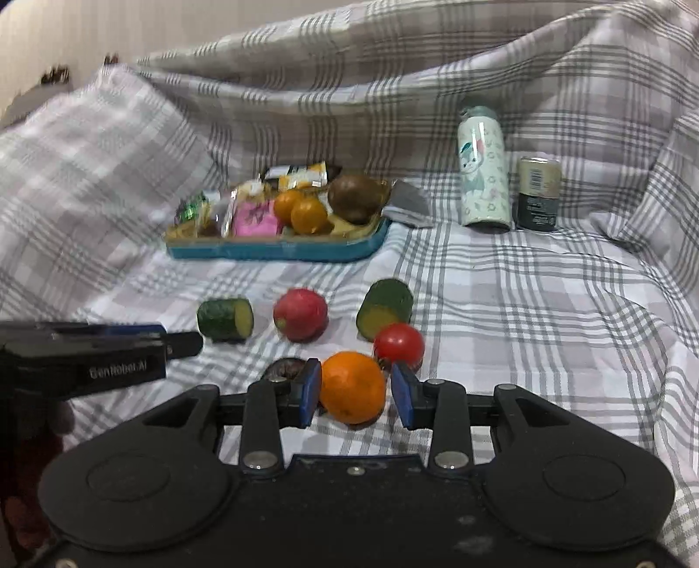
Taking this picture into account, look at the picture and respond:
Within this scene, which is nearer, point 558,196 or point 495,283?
point 495,283

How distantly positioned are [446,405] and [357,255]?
265mm

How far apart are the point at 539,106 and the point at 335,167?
32.5cm

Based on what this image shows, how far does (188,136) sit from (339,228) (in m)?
0.384

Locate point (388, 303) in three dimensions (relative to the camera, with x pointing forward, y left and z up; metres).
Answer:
(0.233, -0.021, -0.010)

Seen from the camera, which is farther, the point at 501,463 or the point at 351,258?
the point at 351,258

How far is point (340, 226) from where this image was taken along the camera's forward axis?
0.337 m

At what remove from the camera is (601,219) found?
349 mm

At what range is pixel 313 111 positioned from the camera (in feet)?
1.390

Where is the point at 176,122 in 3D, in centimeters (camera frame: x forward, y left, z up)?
(46.6, 33.0, 30.1)

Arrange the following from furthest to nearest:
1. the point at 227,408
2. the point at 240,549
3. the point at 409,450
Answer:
the point at 409,450 → the point at 227,408 → the point at 240,549

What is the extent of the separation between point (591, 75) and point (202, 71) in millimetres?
598

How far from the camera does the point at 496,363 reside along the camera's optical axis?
0.210 m

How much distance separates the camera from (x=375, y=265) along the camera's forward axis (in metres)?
0.305

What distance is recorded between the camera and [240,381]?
21.9 cm

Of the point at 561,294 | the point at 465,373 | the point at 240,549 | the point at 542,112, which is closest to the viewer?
the point at 240,549

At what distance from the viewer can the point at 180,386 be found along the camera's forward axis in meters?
0.215

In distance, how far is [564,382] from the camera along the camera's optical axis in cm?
18.7

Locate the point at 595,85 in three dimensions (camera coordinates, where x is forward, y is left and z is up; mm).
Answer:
(270, -301, 259)

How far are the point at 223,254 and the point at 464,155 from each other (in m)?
0.328

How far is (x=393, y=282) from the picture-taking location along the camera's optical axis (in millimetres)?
251

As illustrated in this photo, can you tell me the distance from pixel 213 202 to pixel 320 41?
0.277 metres

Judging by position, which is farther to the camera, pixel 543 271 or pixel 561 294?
pixel 543 271
